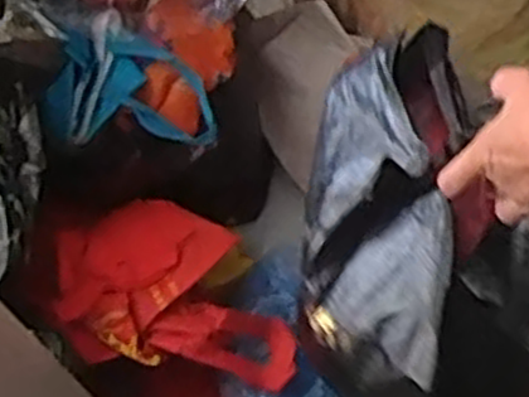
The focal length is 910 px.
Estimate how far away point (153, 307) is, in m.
0.996
